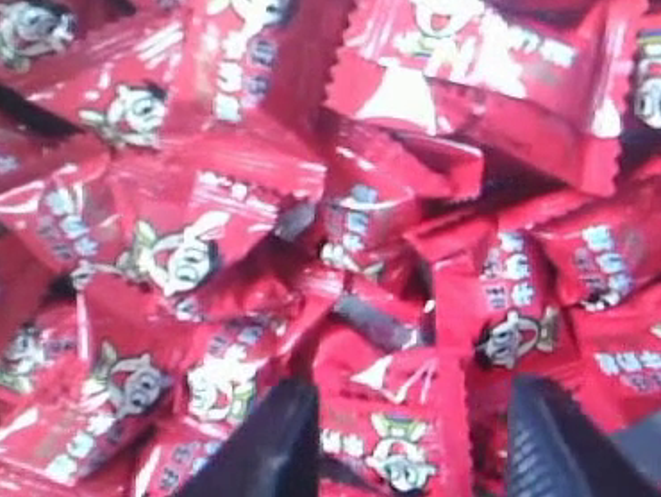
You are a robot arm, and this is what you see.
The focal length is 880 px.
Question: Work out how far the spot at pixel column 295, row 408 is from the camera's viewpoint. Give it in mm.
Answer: Approx. 105 millimeters

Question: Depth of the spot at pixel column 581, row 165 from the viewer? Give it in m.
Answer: Approx. 0.129 meters

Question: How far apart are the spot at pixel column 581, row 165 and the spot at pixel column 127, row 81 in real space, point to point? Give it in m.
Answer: Approx. 0.080 meters

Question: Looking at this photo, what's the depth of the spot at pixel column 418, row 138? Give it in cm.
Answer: Approx. 14.0 centimeters

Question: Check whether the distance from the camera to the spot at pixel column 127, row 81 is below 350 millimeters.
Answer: Yes

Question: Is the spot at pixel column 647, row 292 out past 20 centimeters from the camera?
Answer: No

